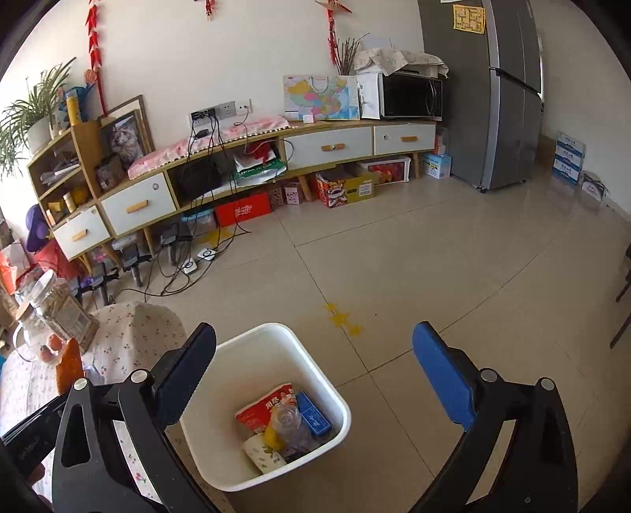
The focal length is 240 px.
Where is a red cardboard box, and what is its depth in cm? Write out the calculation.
Position in the image: (255, 205)
Edges: (217, 217), (269, 201)
Apparent size = √((269 - 217)² + (217 - 201)²) = 54 px
True size ≈ 27.4 cm
Distance = focal length × true size / apparent size = 240 × 27.4 / 54 = 121.8 cm
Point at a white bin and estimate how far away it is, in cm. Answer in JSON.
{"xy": [266, 357], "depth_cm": 40.1}
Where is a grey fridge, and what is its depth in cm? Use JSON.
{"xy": [491, 116], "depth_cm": 92.7}
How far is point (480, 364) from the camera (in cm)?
49.8
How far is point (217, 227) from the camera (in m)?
1.163
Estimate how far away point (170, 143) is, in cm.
102.1
